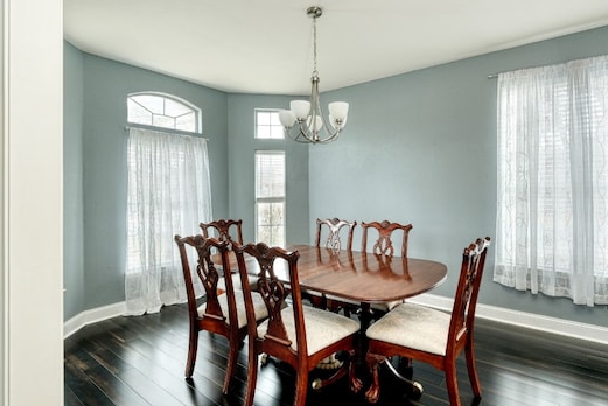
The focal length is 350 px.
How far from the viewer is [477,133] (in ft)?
11.6

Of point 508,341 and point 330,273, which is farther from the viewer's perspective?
point 508,341

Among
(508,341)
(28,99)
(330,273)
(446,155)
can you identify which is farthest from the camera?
(446,155)

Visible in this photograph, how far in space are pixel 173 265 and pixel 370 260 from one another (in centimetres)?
246

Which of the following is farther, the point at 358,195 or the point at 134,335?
the point at 358,195

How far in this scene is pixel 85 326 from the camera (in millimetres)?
3649

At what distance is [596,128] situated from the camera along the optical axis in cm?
276

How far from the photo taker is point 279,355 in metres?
2.15

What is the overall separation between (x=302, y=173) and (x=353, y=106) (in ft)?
4.02

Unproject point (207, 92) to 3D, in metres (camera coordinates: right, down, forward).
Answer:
(-1.28, -1.48, 4.71)

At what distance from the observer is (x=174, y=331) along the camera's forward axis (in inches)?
135

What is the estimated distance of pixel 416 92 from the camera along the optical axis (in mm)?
3998

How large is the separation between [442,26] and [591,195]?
192cm

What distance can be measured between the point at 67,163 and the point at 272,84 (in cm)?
247

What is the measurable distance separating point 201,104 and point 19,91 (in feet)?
12.9

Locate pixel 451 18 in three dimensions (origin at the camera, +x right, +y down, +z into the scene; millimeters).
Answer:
(1211, -1519, 2714)

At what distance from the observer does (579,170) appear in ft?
9.32

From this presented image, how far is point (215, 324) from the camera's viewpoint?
8.24 feet

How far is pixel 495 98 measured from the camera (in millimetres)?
3390

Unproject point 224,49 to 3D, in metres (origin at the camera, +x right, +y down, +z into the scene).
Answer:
(-0.77, -1.52, 3.44)

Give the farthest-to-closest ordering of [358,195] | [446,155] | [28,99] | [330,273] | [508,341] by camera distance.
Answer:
[358,195] > [446,155] > [508,341] > [330,273] > [28,99]

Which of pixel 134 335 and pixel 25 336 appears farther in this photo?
pixel 134 335

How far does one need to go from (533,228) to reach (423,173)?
127 centimetres
